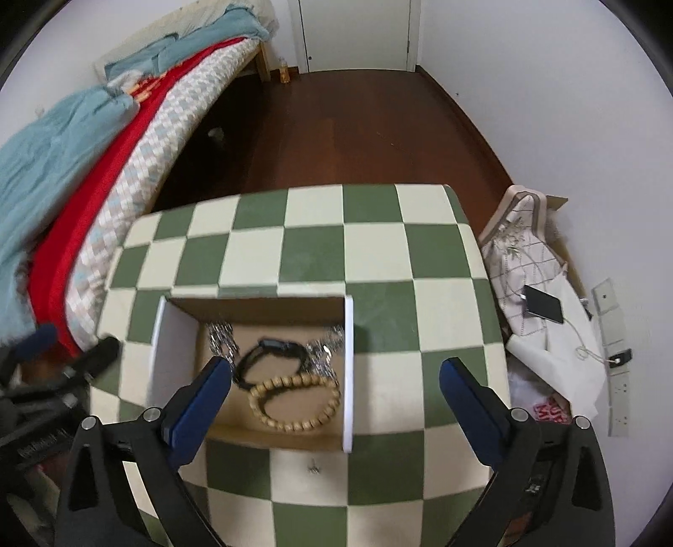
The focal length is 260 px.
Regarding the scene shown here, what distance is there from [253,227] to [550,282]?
0.722m

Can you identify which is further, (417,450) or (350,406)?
(417,450)

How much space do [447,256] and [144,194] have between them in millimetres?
601

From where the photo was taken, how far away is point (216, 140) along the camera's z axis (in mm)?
1157

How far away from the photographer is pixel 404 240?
0.303m

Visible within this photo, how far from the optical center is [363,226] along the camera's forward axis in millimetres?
315

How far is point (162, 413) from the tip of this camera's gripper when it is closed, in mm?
88

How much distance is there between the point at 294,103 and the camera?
1.292 metres

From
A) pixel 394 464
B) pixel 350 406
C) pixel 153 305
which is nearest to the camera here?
pixel 350 406

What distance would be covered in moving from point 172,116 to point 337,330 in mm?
776

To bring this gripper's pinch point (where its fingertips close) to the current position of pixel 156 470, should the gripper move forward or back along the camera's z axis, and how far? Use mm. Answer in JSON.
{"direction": "back", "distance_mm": 88}

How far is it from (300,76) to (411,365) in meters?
2.153

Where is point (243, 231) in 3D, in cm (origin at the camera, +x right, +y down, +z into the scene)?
(-12.1, -7.2, 32.3)

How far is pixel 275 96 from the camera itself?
1.360m

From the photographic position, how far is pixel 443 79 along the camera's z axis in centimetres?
117.6

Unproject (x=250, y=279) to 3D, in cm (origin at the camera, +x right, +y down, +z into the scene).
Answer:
(-9.8, -0.8, 29.3)

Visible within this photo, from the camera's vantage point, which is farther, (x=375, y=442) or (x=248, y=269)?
(x=248, y=269)

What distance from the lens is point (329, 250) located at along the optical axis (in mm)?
303

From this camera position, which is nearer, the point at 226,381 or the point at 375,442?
the point at 226,381

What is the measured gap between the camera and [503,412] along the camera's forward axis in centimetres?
6.5

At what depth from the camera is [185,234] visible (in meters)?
0.330

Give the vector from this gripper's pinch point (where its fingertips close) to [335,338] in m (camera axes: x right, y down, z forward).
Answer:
(-0.001, 0.016, 0.129)

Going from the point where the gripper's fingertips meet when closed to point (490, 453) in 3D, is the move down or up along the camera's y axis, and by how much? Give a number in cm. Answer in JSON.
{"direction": "down", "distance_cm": 1.8}

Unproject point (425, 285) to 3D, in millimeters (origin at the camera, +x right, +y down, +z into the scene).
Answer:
(101, 0, 278)

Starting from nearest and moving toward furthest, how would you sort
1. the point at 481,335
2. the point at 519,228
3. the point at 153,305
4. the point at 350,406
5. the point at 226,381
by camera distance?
the point at 226,381 → the point at 350,406 → the point at 481,335 → the point at 153,305 → the point at 519,228

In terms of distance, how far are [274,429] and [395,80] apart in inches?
82.19

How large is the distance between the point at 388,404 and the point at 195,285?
0.264m
